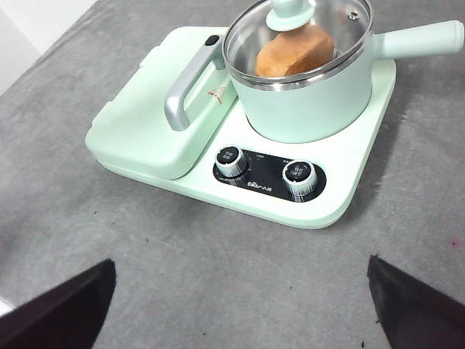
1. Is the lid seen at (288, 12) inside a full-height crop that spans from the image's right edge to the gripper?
yes
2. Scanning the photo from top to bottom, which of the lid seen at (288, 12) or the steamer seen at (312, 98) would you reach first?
the lid
